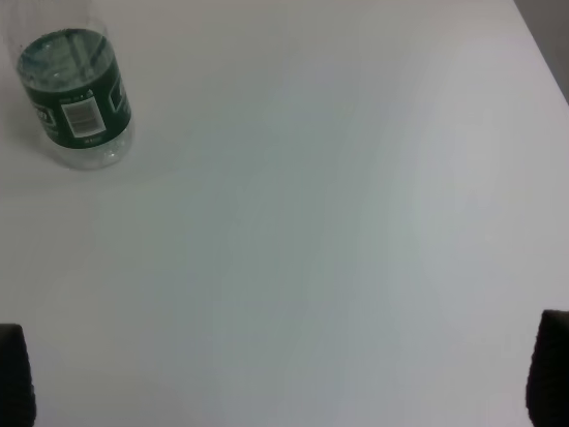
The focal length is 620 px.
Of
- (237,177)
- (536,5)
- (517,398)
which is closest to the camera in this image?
(517,398)

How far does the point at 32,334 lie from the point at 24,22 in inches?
6.99

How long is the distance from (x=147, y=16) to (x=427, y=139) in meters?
0.264

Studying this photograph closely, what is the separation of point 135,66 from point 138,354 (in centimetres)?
24.9

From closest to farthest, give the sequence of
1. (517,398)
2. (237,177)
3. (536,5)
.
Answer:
(517,398)
(237,177)
(536,5)

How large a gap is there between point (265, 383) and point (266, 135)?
18.8cm

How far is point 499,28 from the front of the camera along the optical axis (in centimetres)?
53.2

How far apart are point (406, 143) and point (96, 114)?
215 mm

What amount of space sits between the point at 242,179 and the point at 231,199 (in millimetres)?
19

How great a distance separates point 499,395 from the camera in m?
0.342

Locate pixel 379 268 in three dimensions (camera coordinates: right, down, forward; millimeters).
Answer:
(59, 34, 390)

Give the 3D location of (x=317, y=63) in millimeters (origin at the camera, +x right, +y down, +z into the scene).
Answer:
(26, -120, 505)

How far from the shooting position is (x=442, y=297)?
378mm

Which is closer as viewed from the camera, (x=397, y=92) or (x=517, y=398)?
(x=517, y=398)

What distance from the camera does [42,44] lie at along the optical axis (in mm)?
354

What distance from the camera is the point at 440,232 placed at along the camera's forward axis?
0.407 meters

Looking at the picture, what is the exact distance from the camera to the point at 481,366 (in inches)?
13.87

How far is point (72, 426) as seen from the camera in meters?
0.329

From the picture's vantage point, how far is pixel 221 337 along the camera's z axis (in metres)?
0.360

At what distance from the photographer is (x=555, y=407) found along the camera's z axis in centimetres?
11.5

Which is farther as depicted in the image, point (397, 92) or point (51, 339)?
point (397, 92)

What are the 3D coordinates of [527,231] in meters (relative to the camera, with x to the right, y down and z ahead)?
(0.155, 0.011, 0.408)
